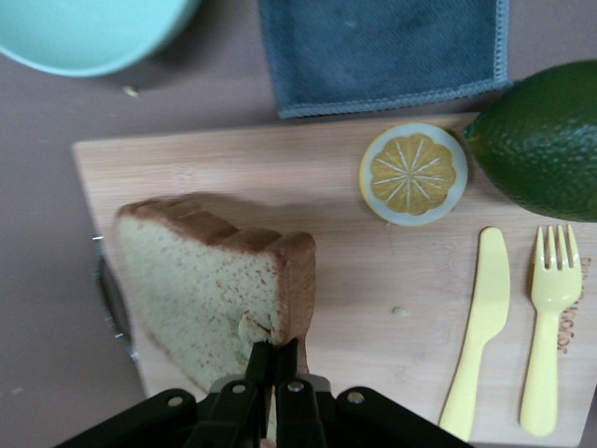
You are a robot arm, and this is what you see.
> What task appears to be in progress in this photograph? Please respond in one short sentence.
The gripper appears to be grasping or handling the bread on the wooden board.
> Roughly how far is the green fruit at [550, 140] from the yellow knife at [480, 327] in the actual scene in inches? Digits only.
5.4
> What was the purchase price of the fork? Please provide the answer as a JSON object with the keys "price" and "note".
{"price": null, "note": "The price cannot be determined from the photograph."}
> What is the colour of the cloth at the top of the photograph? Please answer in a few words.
Dark blue
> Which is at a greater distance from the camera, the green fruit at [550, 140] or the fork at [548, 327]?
fork
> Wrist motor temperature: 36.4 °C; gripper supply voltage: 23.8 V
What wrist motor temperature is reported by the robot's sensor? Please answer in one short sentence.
The reported wrist motor temperature is 36.4 °C.
